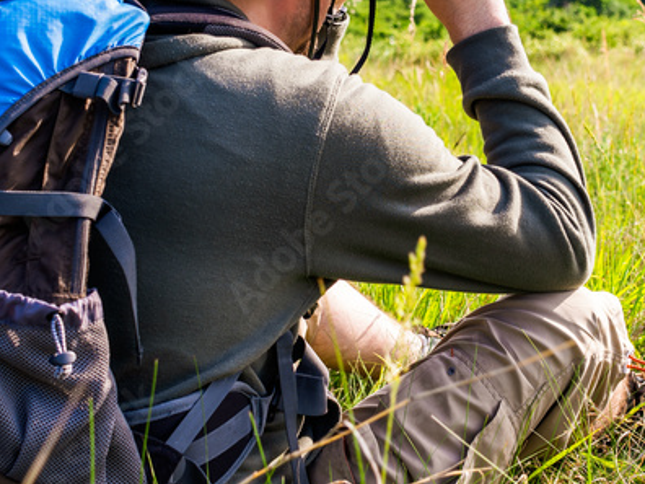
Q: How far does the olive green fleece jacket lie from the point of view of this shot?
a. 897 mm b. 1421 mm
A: a. 897 mm
